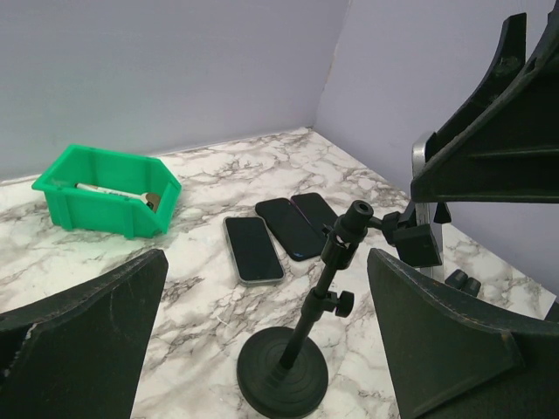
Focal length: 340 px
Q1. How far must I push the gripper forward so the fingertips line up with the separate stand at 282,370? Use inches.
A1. 1.4 in forward.

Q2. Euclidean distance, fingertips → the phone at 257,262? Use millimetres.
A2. About 392 mm.

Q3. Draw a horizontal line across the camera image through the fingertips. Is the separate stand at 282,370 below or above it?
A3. Below.

